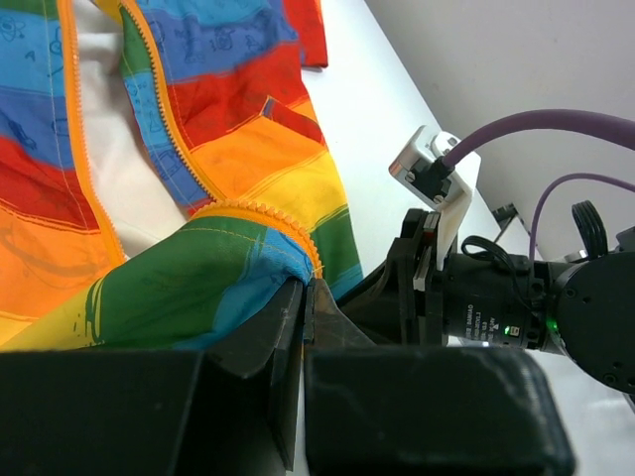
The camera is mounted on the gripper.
### In this picture, how far from the camera is point x=79, y=341 (cm)? A rough figure will do. Number only.
14

### please estimate depth for point x=408, y=203
Answer in cm. A rough figure will do. Number only.
50

### How far away from the viewer does point x=277, y=328 sit (cm)? A rough figure will do. Number only.
9

### Next, the distance between point x=574, y=243 and point x=31, y=223. Answer in cm. A rough figure will do. Number only.
81

### Point x=574, y=243 — depth (cm)? A rough figure will do. Number only.
71

### Estimate depth: point x=31, y=223. Answer in cm. A rough figure will do. Number only.
21

